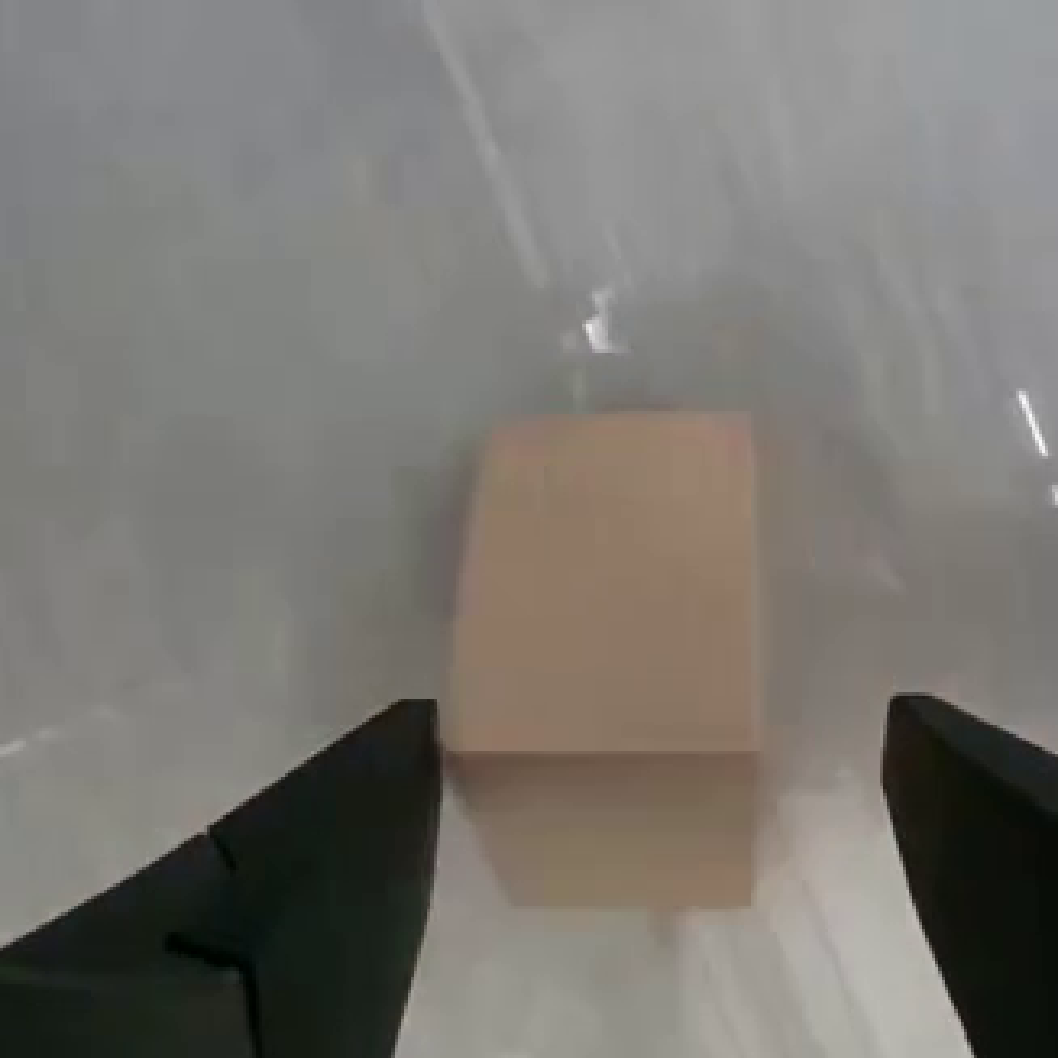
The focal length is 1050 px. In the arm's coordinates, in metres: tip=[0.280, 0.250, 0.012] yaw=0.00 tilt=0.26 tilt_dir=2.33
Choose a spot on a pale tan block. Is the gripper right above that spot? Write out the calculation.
Pale tan block: at (603, 600)
Where the gripper would land: (690, 748)
Gap right in the image ≈ -0.009 m
Gap up in the image ≈ 0.016 m
Image right, in the arm's axes = (cos(yaw), sin(yaw)) = (cos(0.00), sin(0.00)) = (1.000, 0.000)
Image up, in the arm's axes = (-sin(yaw), cos(yaw)) = (0.000, 1.000)
Move = gap right × image right + gap up × image up = -0.009 × (1.000, 0.000) + 0.016 × (0.000, 1.000) = (-0.009, 0.016) m
New position = tip + move = (0.280, 0.250) + (-0.009, 0.016) = (0.271, 0.266) m
Distance to move = √((-0.009)² + 0.016²) = 0.018 m
Lined up (within 0.02 m)? 0.018 < 0.02, so yes
